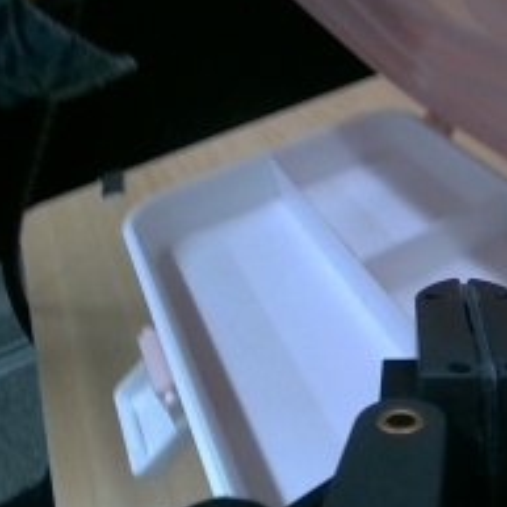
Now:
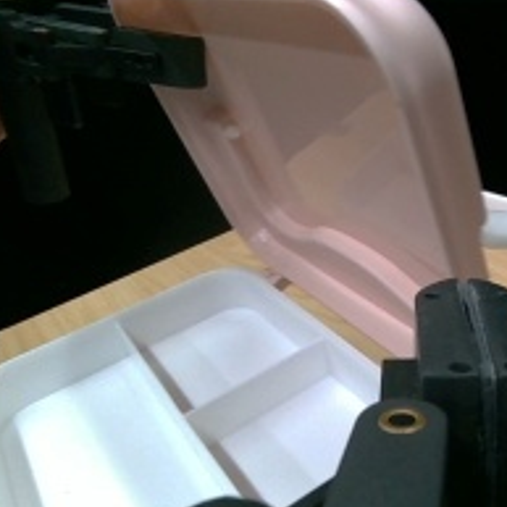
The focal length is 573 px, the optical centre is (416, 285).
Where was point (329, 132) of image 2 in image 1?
out of view
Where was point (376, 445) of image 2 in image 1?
on the gripper
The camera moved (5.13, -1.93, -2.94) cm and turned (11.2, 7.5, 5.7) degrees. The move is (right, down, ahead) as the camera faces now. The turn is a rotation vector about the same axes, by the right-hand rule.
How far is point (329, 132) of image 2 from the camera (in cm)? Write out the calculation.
In image 1: out of view, so can't triangulate
Depth ≈ 23.8 cm
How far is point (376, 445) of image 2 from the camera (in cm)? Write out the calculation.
In image 1: it moves with the camera, so can't triangulate
Depth ≈ 6.5 cm
